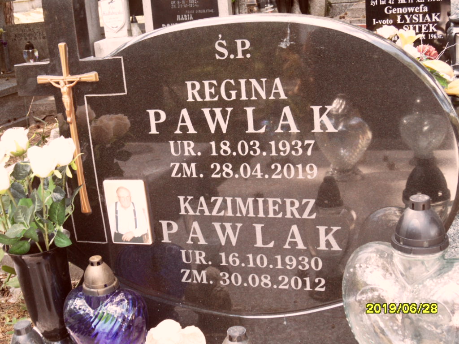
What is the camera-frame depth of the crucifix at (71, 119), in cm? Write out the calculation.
Opposite edges: (42, 75), (89, 214)
Physical span across the view ≈ 31.7 cm
Span in pixels = √((89 - 42)² + (214 - 75)²) = 147 px
Focal length ≈ 660 px
Depth = focal length · physical span / span in pixels = 660 · 31.7 / 147 = 142.3 cm
